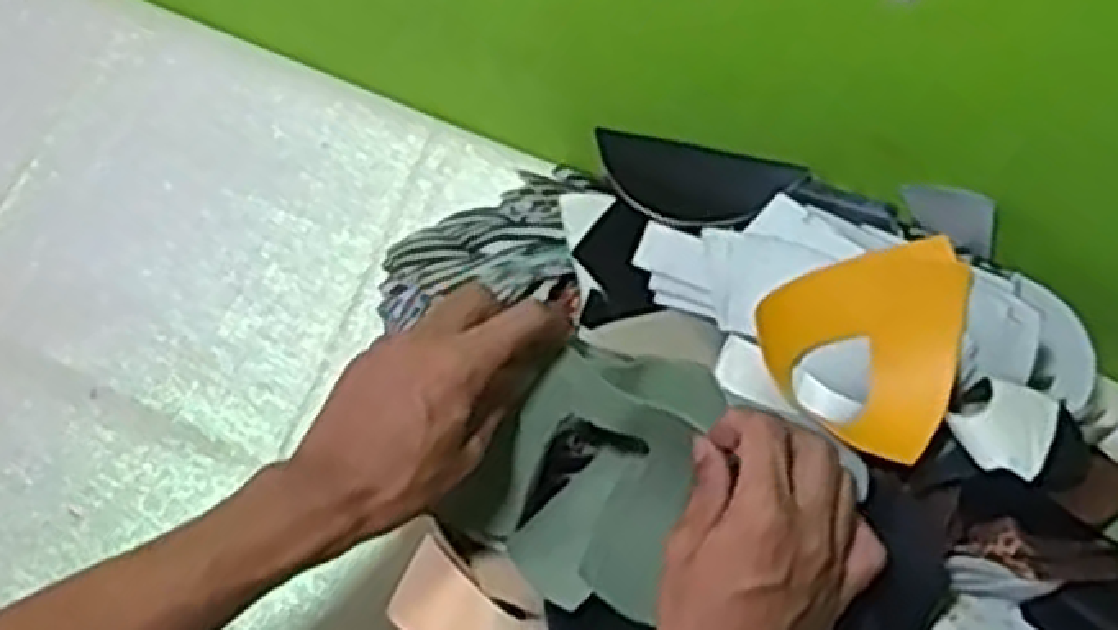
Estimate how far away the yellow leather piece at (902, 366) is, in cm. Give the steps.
Opposite edges: (907, 241), (905, 465)
Actual size ≈ 11.9 cm
Apparent size = √((907 - 905)² + (465 - 241)²) = 224 px
Focal length ≈ 1210 px
Depth = focal length · actual size / apparent size = 1210 · 11.9 / 224 = 64.3 cm
